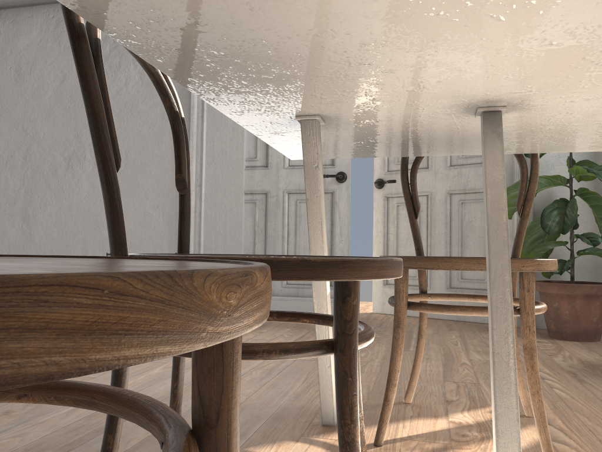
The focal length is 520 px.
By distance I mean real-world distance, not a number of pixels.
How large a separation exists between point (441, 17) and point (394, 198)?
332cm

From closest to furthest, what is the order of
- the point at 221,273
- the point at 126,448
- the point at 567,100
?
1. the point at 221,273
2. the point at 567,100
3. the point at 126,448

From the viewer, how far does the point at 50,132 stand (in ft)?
13.9

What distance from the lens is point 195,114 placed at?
12.9 feet

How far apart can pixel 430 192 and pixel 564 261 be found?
1.09 metres

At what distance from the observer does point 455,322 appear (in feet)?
11.5

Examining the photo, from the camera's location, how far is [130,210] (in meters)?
4.04

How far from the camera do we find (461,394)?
171 centimetres

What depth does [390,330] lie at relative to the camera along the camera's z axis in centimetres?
310

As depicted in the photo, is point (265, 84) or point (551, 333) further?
point (551, 333)

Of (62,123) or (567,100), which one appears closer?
(567,100)

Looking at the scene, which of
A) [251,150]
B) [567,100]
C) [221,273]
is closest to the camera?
[221,273]

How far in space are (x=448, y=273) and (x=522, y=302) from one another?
8.31ft

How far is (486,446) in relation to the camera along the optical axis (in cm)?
124

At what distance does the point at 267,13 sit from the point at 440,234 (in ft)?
10.6

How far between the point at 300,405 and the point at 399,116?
910 mm

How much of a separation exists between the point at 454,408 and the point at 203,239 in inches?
105

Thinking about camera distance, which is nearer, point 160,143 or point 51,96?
point 160,143

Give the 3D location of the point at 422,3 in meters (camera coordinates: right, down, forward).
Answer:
(0.14, -0.27, 0.61)

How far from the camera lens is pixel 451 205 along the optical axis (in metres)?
3.66

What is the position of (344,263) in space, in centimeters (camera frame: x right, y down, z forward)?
(6, 4, 66)

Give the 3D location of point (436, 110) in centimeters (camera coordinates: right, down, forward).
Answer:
(28, -24, 107)

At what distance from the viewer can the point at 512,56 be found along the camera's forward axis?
769mm
